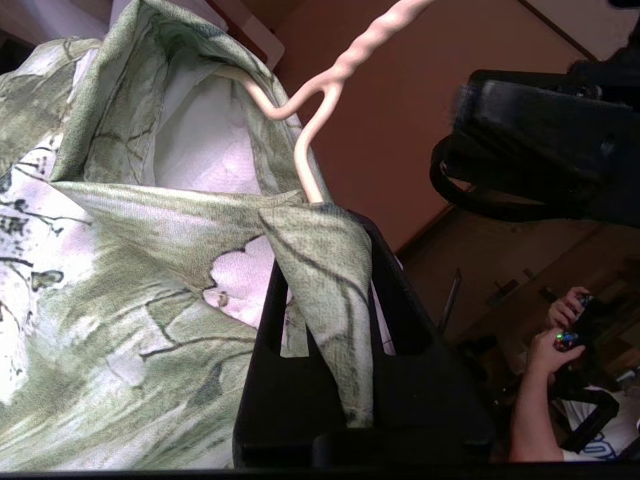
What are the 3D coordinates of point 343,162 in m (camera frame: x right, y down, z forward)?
(0.133, -0.474, 2.645)

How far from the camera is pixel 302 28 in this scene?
9.043 feet

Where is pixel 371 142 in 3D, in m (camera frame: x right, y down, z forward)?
(0.299, -0.587, 2.618)

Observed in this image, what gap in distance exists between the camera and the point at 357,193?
8.547ft

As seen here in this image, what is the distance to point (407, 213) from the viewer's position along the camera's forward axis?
252.8cm

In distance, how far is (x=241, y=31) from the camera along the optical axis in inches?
93.61

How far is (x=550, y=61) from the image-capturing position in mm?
2446

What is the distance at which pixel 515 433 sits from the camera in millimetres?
936

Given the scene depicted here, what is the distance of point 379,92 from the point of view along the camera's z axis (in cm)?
264.0

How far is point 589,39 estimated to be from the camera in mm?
2378

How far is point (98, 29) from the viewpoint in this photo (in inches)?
66.96

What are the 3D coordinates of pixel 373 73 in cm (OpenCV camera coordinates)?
(31.0, -99.5, 259.5)
